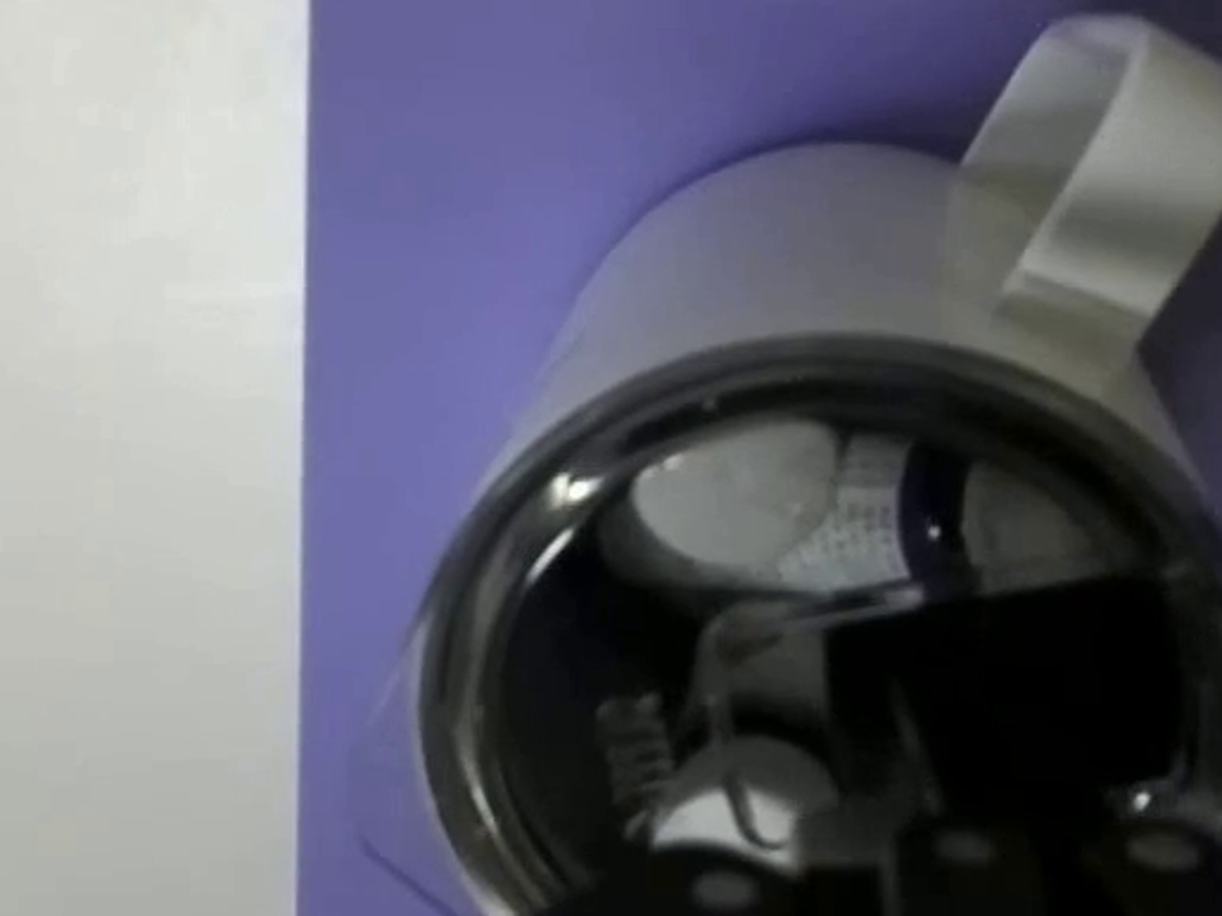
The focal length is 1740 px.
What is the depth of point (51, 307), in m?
0.269
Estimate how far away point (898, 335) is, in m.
0.156
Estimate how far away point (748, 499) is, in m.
0.170
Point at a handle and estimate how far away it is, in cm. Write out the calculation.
Location: (1114, 148)
Opposite edges: (1024, 308), (1177, 38)
Apparent size = √((1177 - 1024)² + (308 - 38)²) = 310 px
Real size ≈ 2.9 cm
Distance = focal length × real size / apparent size = 1740 × 2.9 / 310 = 16.3 cm
